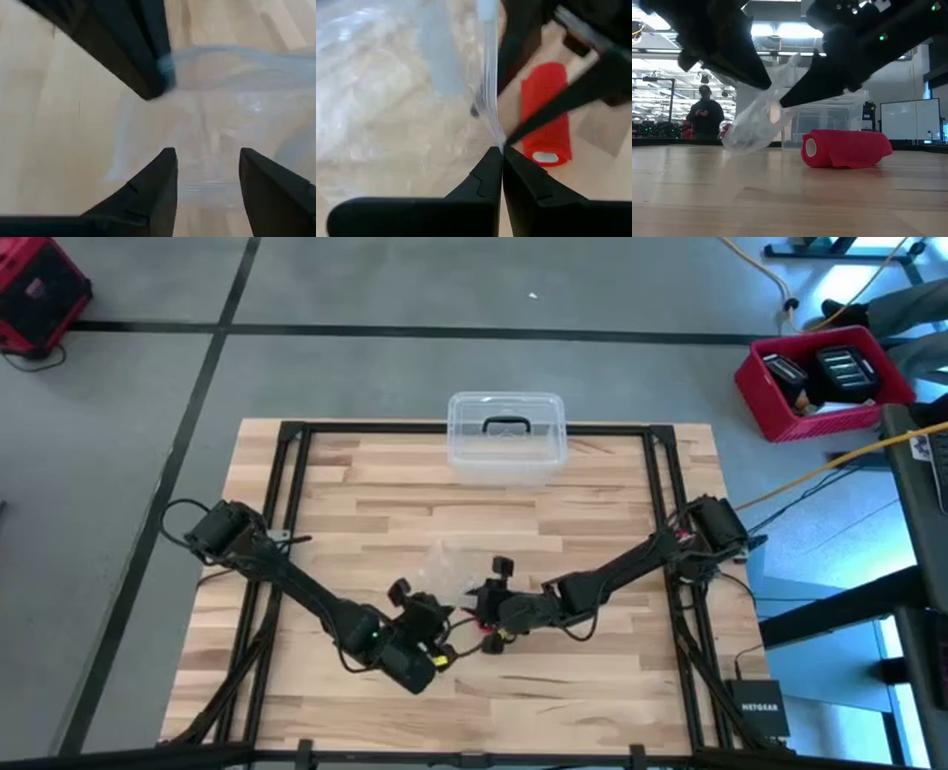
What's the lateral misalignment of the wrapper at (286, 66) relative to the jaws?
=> right: 9.3 cm
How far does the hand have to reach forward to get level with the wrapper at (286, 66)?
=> approx. 18.6 cm
